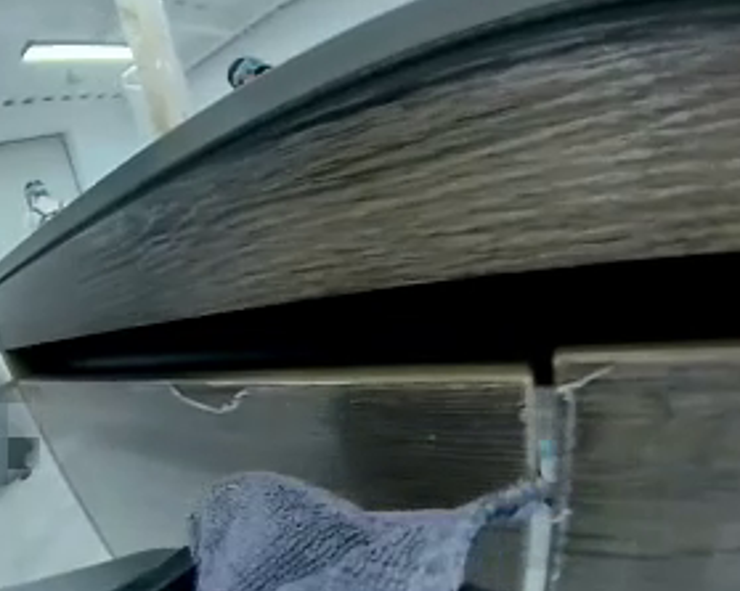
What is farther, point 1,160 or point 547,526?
point 1,160

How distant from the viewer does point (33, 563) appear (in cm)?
74.9

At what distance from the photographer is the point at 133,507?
0.757 ft

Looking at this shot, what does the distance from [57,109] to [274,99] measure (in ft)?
17.018

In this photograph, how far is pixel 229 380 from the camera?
15.3 centimetres

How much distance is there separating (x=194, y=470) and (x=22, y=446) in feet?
0.336

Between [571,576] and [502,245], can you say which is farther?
[571,576]

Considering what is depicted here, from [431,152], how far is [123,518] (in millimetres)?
328

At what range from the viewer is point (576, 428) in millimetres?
109

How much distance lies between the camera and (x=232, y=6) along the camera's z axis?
11.265ft

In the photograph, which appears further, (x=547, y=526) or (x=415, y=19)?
(x=547, y=526)

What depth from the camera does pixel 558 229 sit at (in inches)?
3.70

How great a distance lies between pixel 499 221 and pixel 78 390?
0.827 ft

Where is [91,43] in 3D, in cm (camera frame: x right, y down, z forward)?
(-197.4, -207.0, 241.1)

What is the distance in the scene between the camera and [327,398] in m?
0.136

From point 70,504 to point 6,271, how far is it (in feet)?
4.482

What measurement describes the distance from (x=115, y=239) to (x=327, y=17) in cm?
410.1

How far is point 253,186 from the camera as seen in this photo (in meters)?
0.118

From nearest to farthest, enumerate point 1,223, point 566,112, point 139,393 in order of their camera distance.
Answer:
point 566,112 → point 139,393 → point 1,223

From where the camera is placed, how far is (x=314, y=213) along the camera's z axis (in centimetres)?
11.4

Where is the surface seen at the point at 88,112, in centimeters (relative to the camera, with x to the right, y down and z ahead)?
(-312.0, -231.4, 383.1)

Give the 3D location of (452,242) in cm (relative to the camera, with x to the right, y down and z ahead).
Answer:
(2.0, -1.3, 10.3)

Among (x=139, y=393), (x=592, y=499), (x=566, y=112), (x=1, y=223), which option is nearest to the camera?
(x=566, y=112)
